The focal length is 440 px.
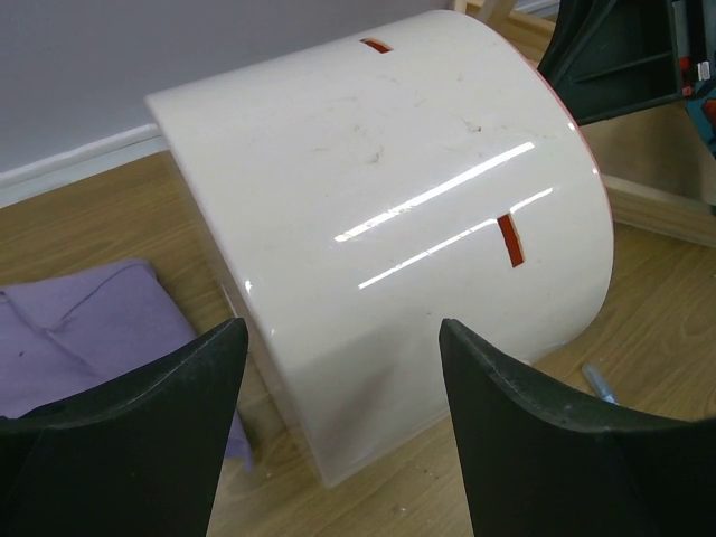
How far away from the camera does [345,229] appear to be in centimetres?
16.2

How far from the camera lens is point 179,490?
96 mm

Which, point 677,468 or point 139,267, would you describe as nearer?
point 677,468

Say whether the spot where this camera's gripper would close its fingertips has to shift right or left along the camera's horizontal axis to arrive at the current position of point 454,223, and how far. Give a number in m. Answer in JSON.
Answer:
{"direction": "right", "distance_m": 0.043}

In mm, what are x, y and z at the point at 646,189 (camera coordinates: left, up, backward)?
(-312, 92, -474)

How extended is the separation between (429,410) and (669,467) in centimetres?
14.6

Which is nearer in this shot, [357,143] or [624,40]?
[357,143]

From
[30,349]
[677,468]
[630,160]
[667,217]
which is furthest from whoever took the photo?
[630,160]

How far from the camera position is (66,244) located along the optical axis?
1.261ft

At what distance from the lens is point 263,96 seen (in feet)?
0.589

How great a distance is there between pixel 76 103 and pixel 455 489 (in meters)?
0.475

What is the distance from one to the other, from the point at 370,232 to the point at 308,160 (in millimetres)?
37

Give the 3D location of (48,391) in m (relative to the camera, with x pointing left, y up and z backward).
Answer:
(0.224, -0.084, -0.311)

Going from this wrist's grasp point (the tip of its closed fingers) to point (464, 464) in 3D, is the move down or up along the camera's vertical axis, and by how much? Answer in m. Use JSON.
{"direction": "down", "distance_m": 0.034}

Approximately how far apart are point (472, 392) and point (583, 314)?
0.423 feet

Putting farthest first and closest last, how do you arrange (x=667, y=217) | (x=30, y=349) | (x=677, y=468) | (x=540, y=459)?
(x=667, y=217) → (x=30, y=349) → (x=540, y=459) → (x=677, y=468)

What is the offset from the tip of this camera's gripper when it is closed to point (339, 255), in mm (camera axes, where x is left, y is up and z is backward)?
(1, 25, -10)

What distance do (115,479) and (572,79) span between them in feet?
0.875

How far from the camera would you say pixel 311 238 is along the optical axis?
0.518 feet

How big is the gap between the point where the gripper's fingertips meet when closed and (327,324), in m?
0.008

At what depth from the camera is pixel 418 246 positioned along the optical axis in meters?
0.168

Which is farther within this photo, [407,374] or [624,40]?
[624,40]

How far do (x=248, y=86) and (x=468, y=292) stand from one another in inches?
4.93

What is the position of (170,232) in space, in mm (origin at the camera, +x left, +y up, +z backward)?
(178, 39, -408)

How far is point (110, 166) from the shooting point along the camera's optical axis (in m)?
0.429

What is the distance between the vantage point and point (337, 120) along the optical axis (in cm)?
17.7

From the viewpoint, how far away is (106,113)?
41.2cm
